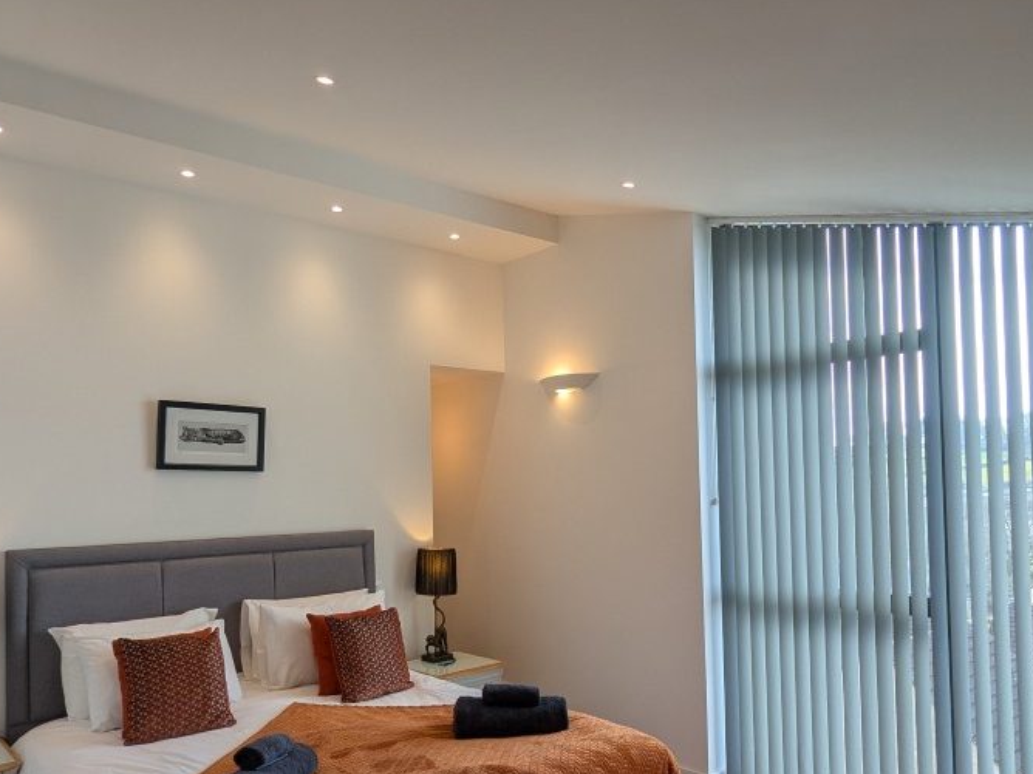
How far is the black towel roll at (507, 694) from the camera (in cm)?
316.6
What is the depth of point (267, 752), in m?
2.535
